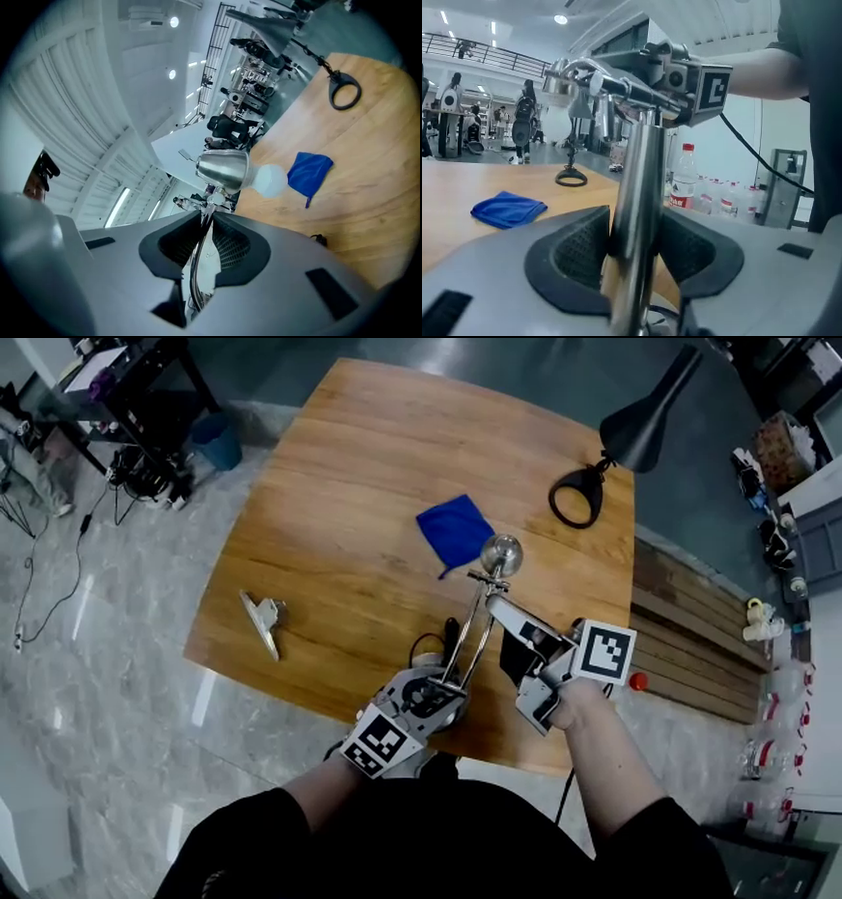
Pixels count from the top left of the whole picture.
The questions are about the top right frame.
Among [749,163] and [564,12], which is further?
[564,12]

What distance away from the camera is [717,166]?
7.323 feet

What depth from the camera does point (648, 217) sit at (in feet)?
0.305

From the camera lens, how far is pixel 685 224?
8.4cm

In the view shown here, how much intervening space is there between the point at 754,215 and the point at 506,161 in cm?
408.0

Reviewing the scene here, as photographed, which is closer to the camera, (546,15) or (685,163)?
(685,163)

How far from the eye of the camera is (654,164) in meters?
0.089

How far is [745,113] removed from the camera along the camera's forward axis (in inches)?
72.01

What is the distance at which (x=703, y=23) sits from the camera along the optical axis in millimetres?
1402

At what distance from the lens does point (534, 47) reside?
3.622 m

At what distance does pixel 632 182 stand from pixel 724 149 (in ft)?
8.319

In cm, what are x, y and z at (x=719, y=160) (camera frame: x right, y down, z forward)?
(143.1, -7.5, 219.1)

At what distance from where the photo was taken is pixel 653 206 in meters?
0.093

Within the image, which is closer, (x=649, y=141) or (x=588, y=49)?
(x=649, y=141)

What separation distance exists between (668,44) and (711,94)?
0.086 m

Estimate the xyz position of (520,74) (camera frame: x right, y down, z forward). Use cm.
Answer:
(-406.1, -315.0, 379.0)

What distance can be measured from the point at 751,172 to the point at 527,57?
724.3cm

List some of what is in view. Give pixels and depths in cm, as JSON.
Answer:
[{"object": "upright post", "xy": [641, 153], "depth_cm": 8.9}]
